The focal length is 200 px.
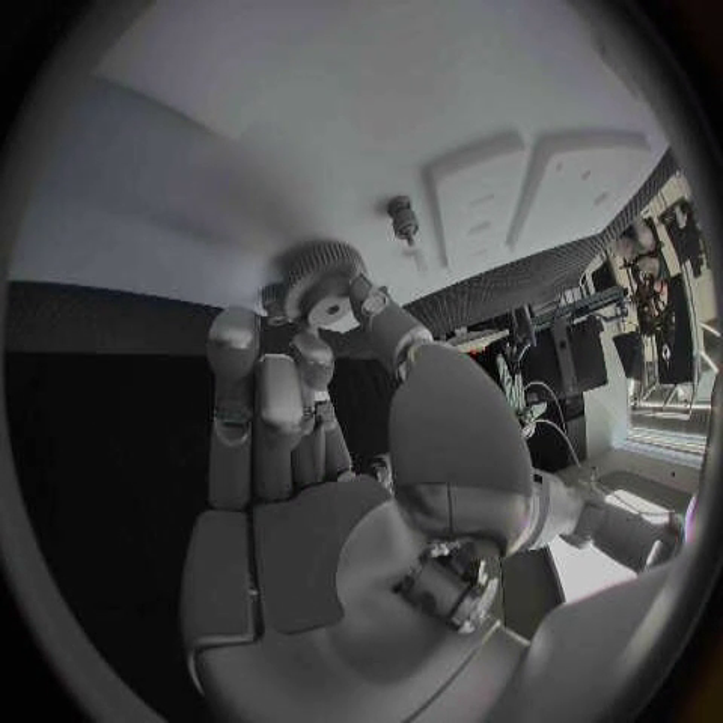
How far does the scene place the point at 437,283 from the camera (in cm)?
21.3

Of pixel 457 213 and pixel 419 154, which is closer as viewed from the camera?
pixel 419 154

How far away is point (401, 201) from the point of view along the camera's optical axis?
9.3 cm

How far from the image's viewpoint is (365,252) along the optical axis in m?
0.133

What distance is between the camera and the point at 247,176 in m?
0.060

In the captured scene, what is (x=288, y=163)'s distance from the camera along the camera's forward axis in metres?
0.061

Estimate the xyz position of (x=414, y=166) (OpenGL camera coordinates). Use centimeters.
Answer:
(2.7, 7.1, -7.4)

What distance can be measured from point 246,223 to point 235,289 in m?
0.058

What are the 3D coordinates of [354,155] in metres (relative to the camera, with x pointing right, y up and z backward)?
(0.000, 0.066, -0.066)

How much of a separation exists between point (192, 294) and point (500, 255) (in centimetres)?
27.0

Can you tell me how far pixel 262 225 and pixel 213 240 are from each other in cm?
2.7

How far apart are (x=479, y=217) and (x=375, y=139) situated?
0.082 metres

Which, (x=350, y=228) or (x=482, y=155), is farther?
(x=350, y=228)

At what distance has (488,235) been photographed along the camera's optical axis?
0.125m

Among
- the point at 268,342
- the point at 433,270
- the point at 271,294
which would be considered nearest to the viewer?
the point at 271,294

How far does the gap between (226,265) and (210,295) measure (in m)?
0.035

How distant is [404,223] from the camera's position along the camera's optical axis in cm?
9.2

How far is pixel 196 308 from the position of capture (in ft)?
0.433

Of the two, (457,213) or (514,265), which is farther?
(514,265)

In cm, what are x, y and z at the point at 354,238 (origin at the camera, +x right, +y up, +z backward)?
(-0.1, 6.1, -11.7)

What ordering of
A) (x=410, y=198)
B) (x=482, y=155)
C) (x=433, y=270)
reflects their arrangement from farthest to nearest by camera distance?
(x=433, y=270), (x=410, y=198), (x=482, y=155)

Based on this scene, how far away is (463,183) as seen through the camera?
0.076m

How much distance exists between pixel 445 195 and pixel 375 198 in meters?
0.035
